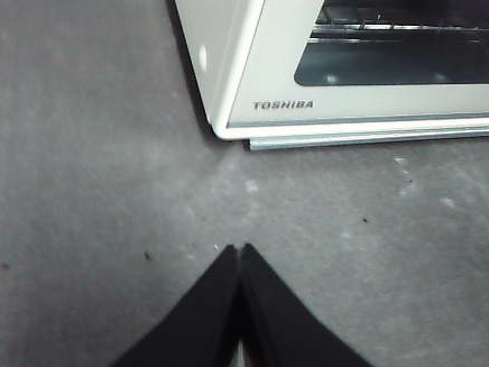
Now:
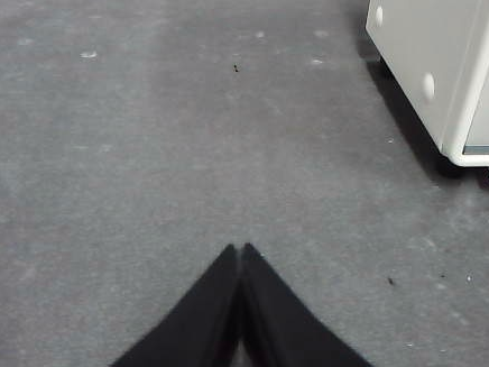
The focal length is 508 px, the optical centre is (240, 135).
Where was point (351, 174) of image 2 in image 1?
[128, 137]
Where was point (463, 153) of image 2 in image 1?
[227, 127]
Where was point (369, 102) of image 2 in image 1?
[160, 46]
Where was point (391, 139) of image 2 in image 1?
[175, 94]
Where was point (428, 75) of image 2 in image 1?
[203, 49]
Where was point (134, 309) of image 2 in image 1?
out of view
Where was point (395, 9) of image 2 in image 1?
out of view
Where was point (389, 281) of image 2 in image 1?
[146, 256]
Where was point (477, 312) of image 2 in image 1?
hidden
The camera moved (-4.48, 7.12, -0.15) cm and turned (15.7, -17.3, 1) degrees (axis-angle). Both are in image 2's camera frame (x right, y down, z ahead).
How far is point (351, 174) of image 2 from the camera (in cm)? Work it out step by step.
In image 1: (128, 137)
Lens distortion: small
Corrected for the turn = (128, 137) rotated by (-15.7, 17.3, -1) degrees = (284, 280)
Parallax in y = 280 − 174 = 106 px
Pixels from centre = 280 − 135 = 145 px
Depth = (focal length × move down − pixels from centre × move ahead) / parallax = (508 × 7.12 − 145 × (-0.15)) / 106 = (3616.96 − (-21.75)) / 106 = 3638.71 / 106 = 34.3 cm
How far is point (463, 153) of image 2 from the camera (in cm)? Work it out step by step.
In image 1: (227, 127)
Lens distortion: small
Corrected for the turn = (227, 127) rotated by (-15.7, 17.3, -1) degrees = (389, 272)
Parallax in y = 272 − 153 = 119 px
Pixels from centre = 272 − 135 = 137 px
Depth = (focal length × move down − pixels from centre × move ahead) / parallax = (508 × 7.12 − 137 × (-0.15)) / 119 = (3616.96 − (-20.55)) / 119 = 3637.51 / 119 = 30.6 cm
